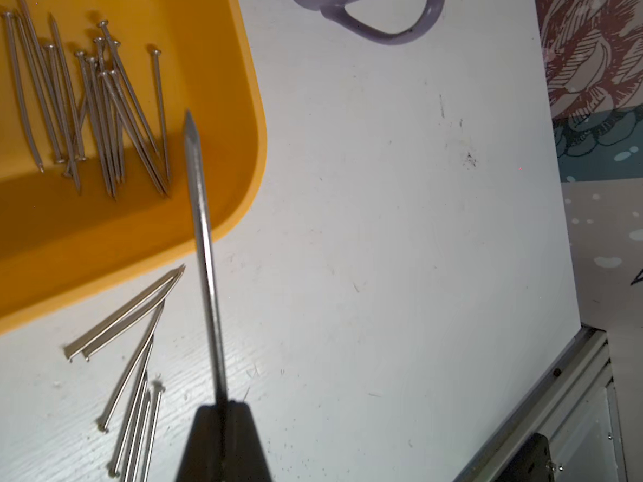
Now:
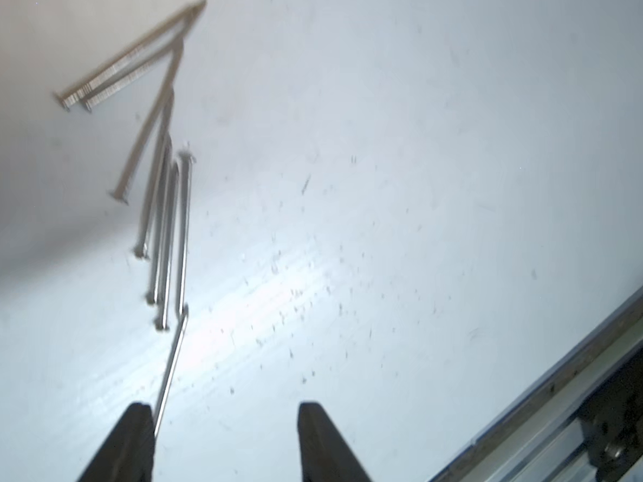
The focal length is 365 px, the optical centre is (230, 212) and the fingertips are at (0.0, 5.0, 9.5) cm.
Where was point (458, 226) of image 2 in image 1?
[355, 412]
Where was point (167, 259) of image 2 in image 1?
[133, 471]
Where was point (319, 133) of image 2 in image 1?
[258, 354]
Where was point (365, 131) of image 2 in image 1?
[291, 349]
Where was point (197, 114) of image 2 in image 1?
[169, 350]
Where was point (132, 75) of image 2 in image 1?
[124, 327]
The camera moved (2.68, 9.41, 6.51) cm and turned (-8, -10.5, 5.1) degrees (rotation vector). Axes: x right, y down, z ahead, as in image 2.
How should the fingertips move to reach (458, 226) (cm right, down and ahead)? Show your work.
In image 1: (355, 412)
Lens distortion: small, but non-square pixels can throw off triangulation
Depth by eye: about 23.3 cm
Right of the camera = (x - centre x) * depth / focal length = (458 - 230) * 23.3 / 365 = 14.6 cm
Down from the camera = (y - centre y) * depth / focal length = (226 - 212) * 23.3 / 365 = 0.9 cm
Offset = (right, down, depth) - fingertips = (14.6, 0.9, 23.3) - (0.0, 5.0, 9.5) = (14.6, -4.1, 13.8) cm
Between the fingers? no
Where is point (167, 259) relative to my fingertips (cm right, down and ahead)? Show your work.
In image 1: (133, 471)
Lens distortion: small, but non-square pixels can throw off triangulation
Depth by eye: about 17.7 cm
Right of the camera: about -3.0 cm
Down from the camera: about 2.1 cm
Offset = (right, down, depth) - fingertips = (-3.0, 2.1, 17.7) - (0.0, 5.0, 9.5) = (-3.0, -2.9, 8.2) cm
Between the fingers? no
